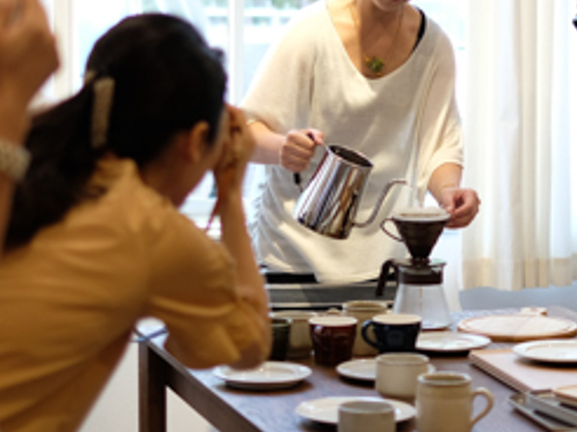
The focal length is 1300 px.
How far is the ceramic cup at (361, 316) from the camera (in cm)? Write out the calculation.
Opposite edges: (364, 300), (364, 357)
Real size ~ 10.6 cm
Apparent size = 357 - 300 = 57 px
Depth = focal length * real size / apparent size = 1300 * 10.6 / 57 = 241.8 cm
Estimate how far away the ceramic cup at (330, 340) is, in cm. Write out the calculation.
Opposite edges: (332, 314), (332, 366)
Real size ~ 8.9 cm
Apparent size = 366 - 314 = 52 px
Depth = focal length * real size / apparent size = 1300 * 8.9 / 52 = 222.5 cm
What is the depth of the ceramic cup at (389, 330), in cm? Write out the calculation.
Opposite edges: (357, 331), (421, 328)
Real size ~ 10.7 cm
Apparent size = sqrt((421 - 357)**2 + (331 - 328)**2) = 64 px
Depth = focal length * real size / apparent size = 1300 * 10.7 / 64 = 217.3 cm
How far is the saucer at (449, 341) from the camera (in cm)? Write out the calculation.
Opposite edges: (416, 342), (491, 342)
Real size ~ 13.5 cm
Apparent size = 491 - 416 = 75 px
Depth = focal length * real size / apparent size = 1300 * 13.5 / 75 = 234.0 cm
